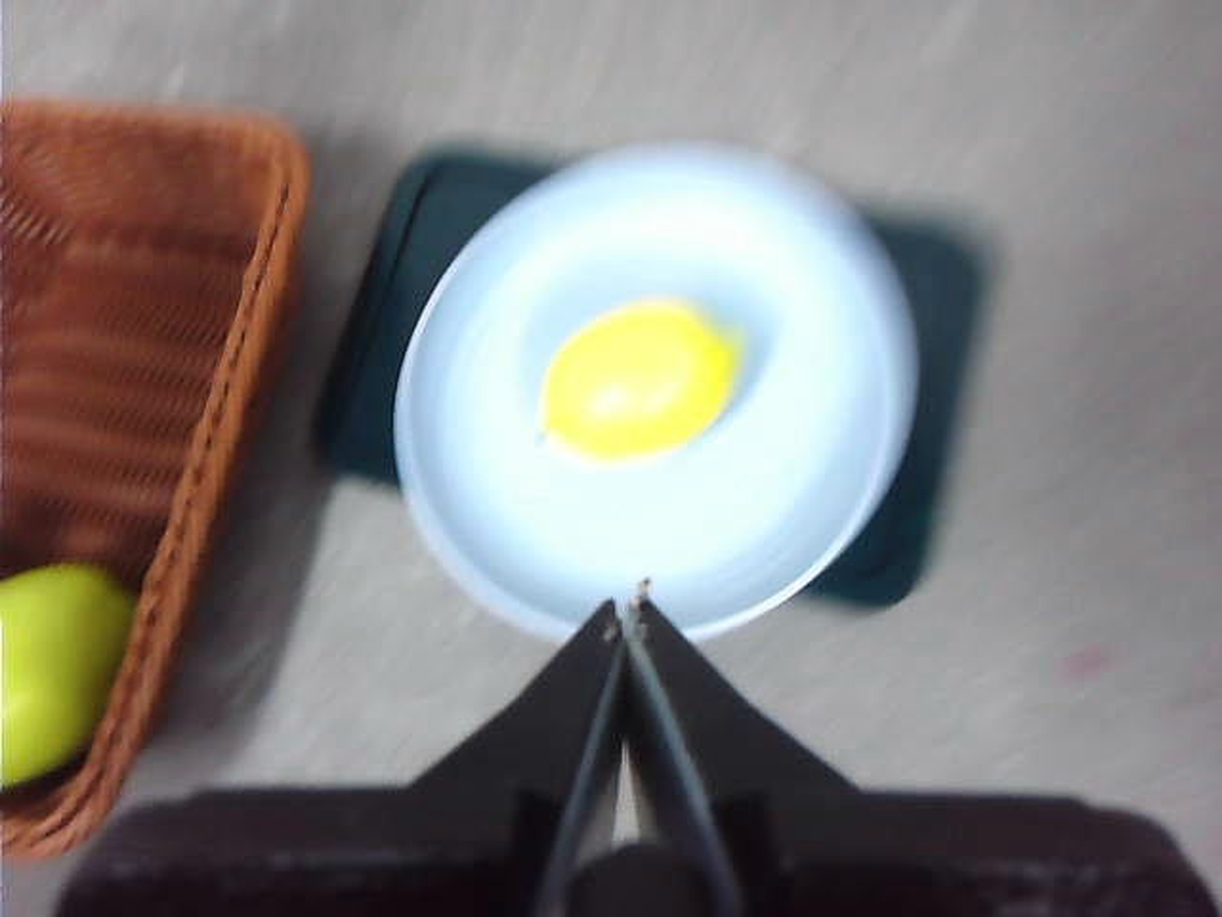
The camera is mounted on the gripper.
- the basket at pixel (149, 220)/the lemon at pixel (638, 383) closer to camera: lemon
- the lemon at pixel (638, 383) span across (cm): 7
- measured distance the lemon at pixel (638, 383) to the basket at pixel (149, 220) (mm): 273
